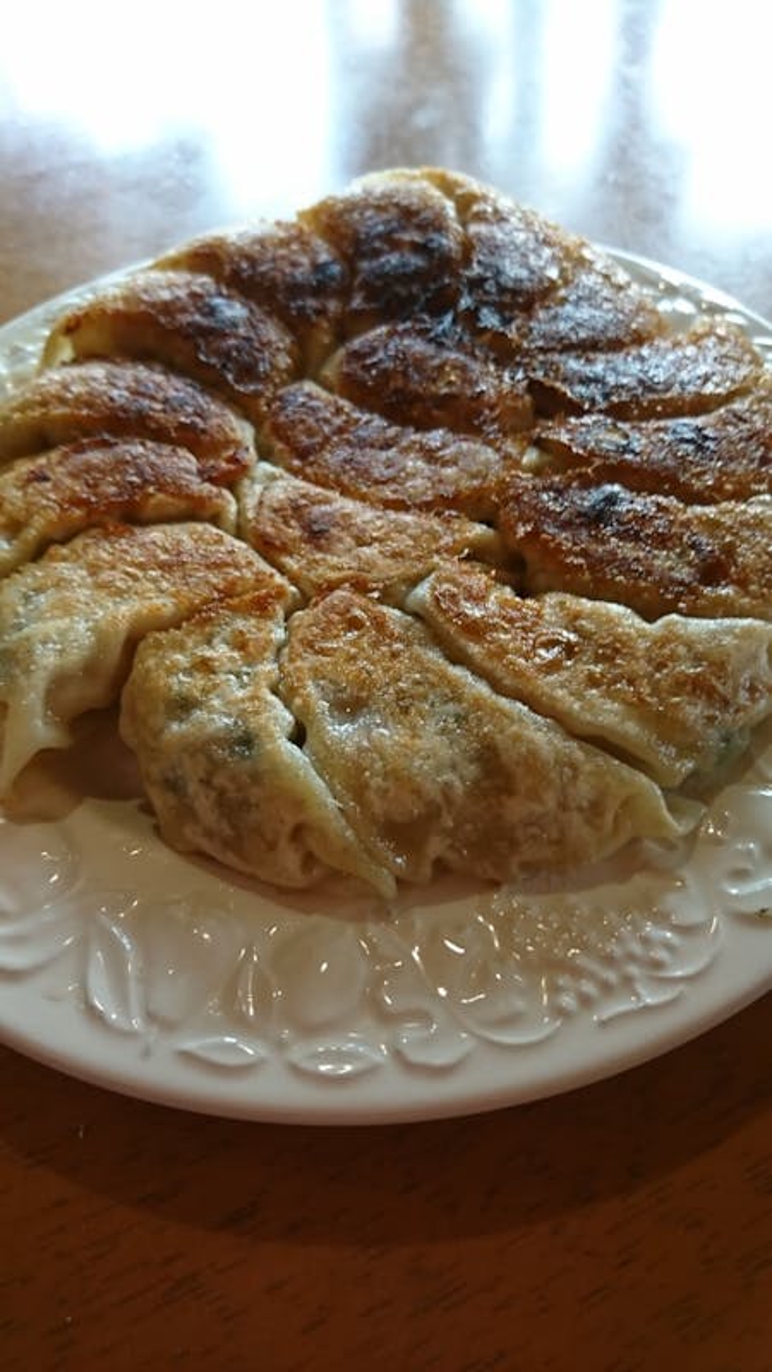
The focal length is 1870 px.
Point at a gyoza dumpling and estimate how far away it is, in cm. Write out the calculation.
Position in the image: (446, 755)
Edge pixels: (285, 655), (666, 837)
Span in pixels = sqrt((666 - 285)^2 + (837 - 655)^2) = 422 px
Physical span: about 7.8 cm
Distance = focal length * physical span / span in pixels = 1870 * 7.8 / 422 = 34.6 cm
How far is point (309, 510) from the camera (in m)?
0.383
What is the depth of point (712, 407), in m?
0.404
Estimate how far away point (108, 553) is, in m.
0.373
